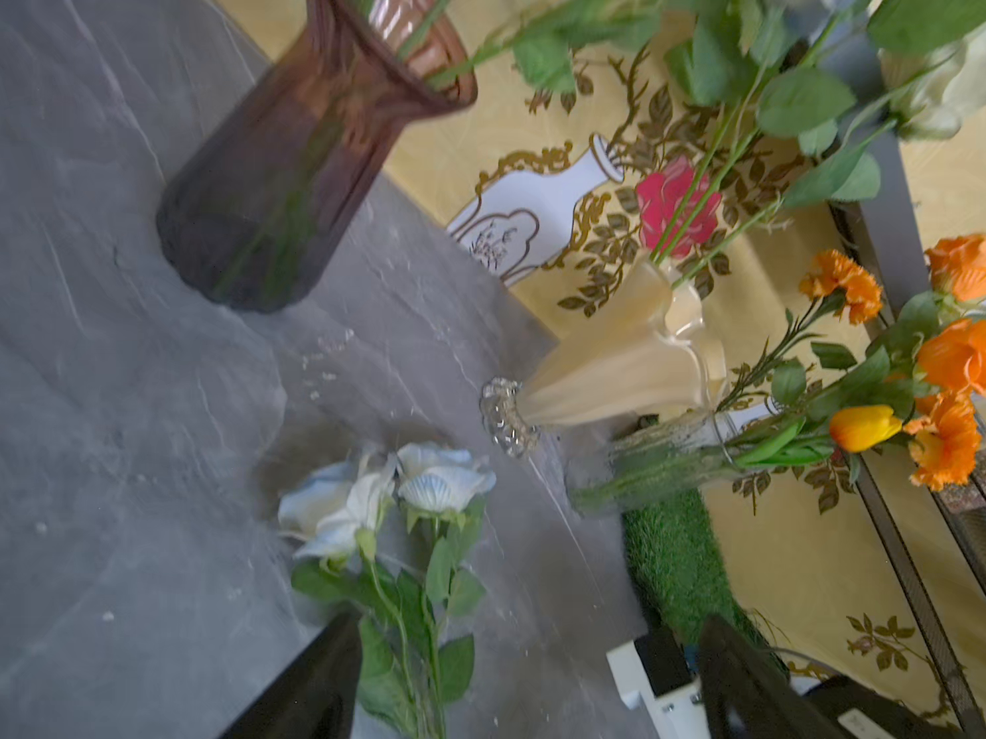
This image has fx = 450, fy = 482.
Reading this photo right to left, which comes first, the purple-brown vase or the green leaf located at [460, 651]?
The green leaf

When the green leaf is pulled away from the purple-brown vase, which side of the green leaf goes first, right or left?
Right

